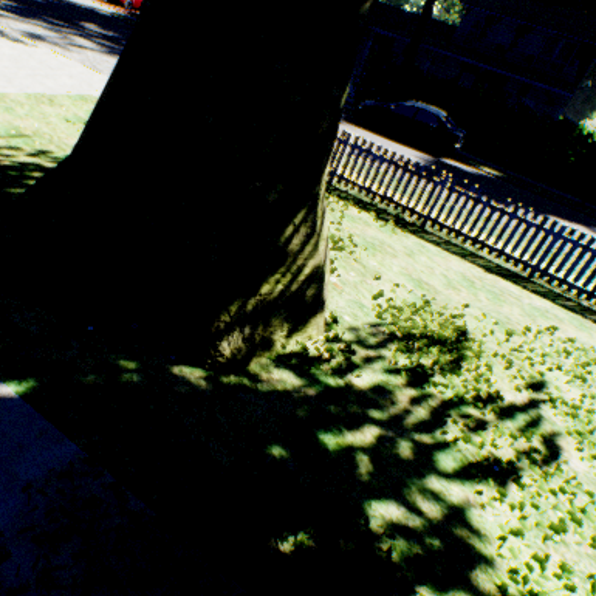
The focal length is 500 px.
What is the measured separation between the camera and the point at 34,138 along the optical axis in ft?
27.9

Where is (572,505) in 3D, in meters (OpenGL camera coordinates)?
(2.66, -2.04, -5.30)

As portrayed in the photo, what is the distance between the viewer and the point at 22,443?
350 centimetres

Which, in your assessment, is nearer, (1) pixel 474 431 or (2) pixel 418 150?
(1) pixel 474 431

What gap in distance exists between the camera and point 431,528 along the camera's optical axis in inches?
172

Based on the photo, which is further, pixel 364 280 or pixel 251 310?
pixel 364 280

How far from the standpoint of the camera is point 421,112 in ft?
72.3

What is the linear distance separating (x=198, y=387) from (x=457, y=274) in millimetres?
6829

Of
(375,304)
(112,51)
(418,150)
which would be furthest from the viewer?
(418,150)

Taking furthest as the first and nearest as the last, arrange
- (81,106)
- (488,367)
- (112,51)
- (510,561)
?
(112,51) → (81,106) → (488,367) → (510,561)

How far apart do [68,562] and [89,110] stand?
10.7 meters

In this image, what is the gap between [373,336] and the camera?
22.3 ft

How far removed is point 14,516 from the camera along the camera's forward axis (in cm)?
306

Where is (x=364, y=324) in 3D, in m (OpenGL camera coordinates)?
(0.88, -0.35, -7.01)

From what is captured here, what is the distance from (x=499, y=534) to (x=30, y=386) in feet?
13.8

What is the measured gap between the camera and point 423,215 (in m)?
12.0

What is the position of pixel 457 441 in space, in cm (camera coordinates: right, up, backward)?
(165, -152, -553)

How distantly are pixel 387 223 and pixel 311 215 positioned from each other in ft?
21.3

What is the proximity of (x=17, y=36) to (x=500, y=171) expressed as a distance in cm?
2070

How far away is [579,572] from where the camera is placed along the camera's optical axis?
4.63 meters

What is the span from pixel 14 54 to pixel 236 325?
13.2m

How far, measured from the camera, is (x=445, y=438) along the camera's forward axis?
18.0 feet

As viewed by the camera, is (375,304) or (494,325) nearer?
(375,304)
